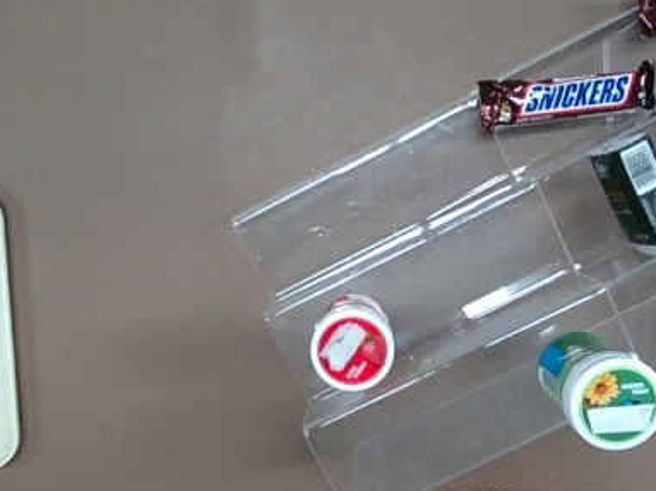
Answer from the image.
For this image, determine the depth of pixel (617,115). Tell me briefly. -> Depth: 53.1 cm.
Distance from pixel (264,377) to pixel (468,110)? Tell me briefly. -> roughly 28.4 cm
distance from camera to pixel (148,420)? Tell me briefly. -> Estimated at 60.2 cm.
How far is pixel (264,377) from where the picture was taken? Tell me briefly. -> About 59.1 cm from the camera.
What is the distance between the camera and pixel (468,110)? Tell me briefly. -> Around 55.4 cm.
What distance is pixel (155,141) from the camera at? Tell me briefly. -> Depth: 57.9 cm.
